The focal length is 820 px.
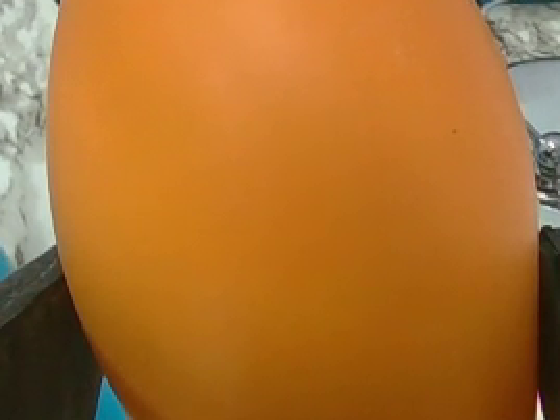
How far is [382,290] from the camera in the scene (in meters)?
0.095

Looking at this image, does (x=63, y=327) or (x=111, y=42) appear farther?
(x=63, y=327)

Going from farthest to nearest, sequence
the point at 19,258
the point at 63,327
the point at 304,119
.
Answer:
the point at 19,258, the point at 63,327, the point at 304,119

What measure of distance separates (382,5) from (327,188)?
0.071 feet

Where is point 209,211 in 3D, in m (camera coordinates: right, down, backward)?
(-0.008, 0.000, -0.091)

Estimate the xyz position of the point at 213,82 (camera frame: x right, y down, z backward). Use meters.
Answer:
(-0.007, -0.014, -0.087)

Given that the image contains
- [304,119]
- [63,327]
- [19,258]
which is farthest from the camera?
[19,258]

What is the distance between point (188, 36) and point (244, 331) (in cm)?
3.4

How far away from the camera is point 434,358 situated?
10.2 centimetres

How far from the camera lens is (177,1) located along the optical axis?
3.42 inches

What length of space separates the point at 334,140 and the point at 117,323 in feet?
0.123

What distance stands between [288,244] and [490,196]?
0.027 meters

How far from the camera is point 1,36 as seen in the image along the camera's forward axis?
578 mm

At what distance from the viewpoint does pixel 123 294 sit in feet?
0.333

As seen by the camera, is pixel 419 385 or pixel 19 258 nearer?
pixel 419 385

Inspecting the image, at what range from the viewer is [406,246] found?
9.5cm

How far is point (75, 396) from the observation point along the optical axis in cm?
12.6

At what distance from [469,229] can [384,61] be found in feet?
0.080

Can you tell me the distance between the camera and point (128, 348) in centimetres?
10.6

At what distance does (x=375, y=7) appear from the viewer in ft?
0.294

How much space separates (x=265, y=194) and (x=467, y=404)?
0.141ft

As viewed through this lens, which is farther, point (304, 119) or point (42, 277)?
point (42, 277)

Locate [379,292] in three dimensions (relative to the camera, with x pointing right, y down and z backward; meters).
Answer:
(0.012, 0.009, -0.095)
